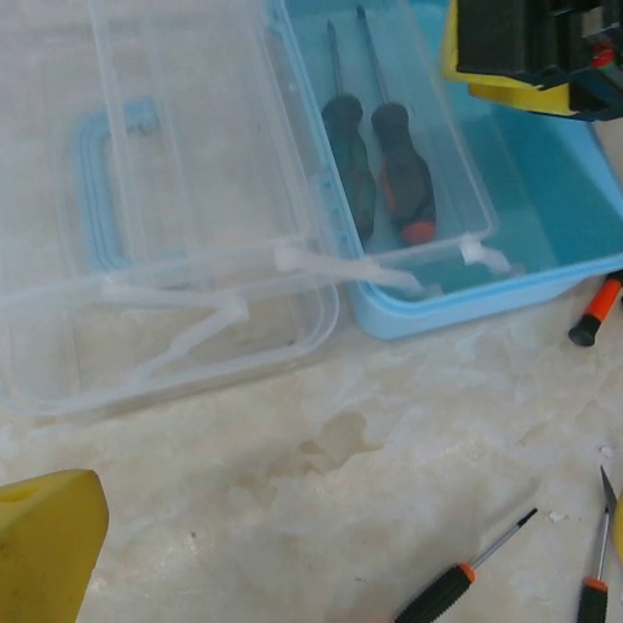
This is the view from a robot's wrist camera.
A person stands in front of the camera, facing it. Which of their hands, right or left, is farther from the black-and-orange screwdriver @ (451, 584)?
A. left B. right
B.
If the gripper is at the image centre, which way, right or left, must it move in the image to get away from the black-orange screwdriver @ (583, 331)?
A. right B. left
B.
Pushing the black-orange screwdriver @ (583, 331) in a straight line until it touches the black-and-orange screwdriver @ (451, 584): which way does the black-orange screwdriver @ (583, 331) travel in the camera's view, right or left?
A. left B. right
A.
